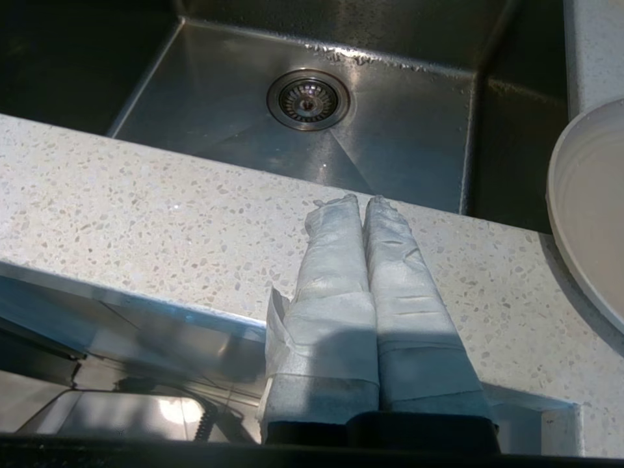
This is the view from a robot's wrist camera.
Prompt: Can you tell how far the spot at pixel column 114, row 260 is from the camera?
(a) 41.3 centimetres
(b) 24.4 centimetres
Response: b

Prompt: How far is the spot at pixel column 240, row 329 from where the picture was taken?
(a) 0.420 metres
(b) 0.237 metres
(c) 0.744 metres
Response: b

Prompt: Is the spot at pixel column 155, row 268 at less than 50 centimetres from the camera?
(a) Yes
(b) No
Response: a

